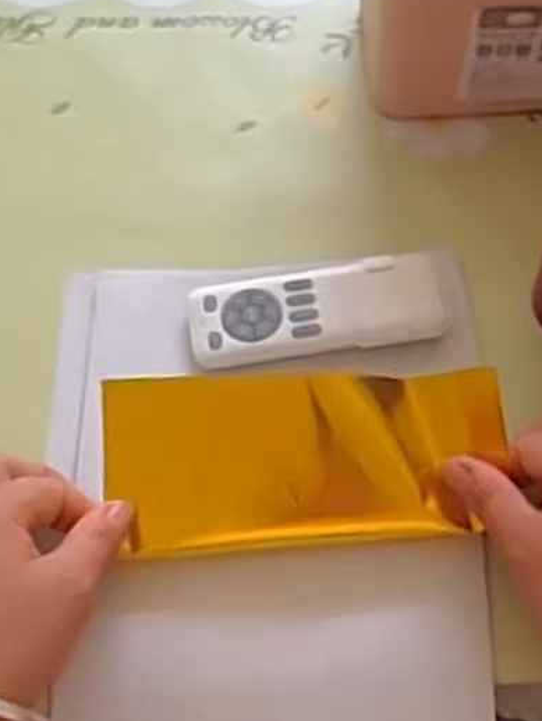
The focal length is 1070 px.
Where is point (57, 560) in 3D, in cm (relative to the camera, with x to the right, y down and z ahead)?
(-8.2, 7.8, 41.8)

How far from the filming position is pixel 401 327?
21.07 inches

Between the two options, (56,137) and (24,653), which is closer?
(24,653)

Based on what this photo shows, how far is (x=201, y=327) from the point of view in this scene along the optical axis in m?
0.537

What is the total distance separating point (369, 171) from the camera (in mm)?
610

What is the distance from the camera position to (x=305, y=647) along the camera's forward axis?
17.25 inches

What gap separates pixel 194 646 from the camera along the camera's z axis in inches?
17.36

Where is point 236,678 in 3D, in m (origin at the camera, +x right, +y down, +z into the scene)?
(-0.014, 0.132, 0.437)

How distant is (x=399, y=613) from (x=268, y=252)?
230 millimetres

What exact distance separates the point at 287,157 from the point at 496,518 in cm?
26.3

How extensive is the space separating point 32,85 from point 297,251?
0.188 meters

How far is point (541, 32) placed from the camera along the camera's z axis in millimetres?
570

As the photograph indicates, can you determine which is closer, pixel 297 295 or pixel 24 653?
pixel 24 653

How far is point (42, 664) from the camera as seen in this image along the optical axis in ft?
1.334

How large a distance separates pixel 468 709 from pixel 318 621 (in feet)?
0.240

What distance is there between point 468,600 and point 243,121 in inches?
12.20

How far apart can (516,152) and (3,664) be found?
0.397 meters

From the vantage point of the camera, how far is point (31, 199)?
1.990 feet

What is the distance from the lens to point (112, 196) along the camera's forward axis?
0.611 metres

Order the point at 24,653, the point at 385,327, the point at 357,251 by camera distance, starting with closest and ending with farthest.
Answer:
the point at 24,653 → the point at 385,327 → the point at 357,251

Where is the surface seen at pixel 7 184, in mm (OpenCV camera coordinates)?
(-143, -95, 611)

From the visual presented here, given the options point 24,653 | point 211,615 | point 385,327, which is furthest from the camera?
point 385,327
